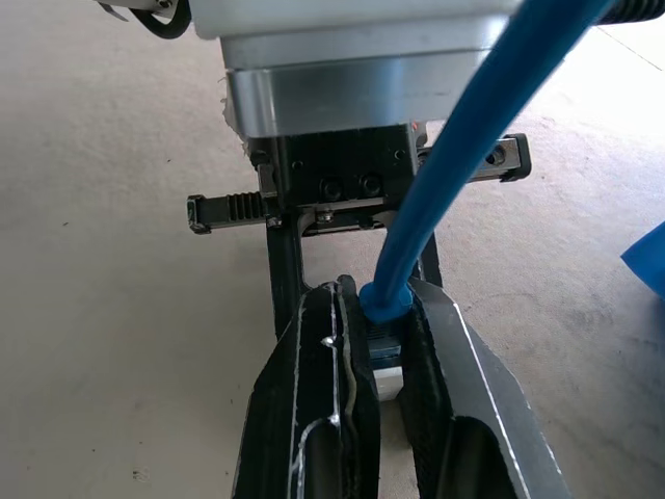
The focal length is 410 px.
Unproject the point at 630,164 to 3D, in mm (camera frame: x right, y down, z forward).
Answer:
(134, -37, 178)

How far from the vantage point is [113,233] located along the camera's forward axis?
166mm

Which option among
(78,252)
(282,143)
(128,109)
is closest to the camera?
(282,143)

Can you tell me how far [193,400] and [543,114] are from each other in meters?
0.197

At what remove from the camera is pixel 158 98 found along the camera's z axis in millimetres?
210

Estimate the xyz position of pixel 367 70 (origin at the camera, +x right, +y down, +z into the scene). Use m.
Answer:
(0.007, -0.031, 0.071)

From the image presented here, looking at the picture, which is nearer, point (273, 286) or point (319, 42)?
point (319, 42)

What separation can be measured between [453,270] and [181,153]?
0.131 meters

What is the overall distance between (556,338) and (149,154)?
185 millimetres

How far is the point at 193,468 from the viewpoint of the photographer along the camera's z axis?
12.1 cm

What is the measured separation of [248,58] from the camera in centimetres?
6.8

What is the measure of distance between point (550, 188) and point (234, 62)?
0.153m

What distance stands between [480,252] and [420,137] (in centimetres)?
5.8

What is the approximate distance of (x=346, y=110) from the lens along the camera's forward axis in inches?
2.93

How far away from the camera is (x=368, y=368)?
0.211 ft

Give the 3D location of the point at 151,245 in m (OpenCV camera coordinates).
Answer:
(-0.069, -0.001, 0.162)

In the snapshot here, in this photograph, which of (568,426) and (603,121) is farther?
(603,121)

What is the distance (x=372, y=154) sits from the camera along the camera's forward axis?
0.108m

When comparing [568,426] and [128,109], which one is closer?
[568,426]

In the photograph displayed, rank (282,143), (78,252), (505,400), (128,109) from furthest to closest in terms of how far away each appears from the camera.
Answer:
(128,109)
(78,252)
(282,143)
(505,400)

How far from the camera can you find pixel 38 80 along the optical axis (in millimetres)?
218

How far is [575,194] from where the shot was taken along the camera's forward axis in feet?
0.564

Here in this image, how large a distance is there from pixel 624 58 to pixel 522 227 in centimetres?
13.0
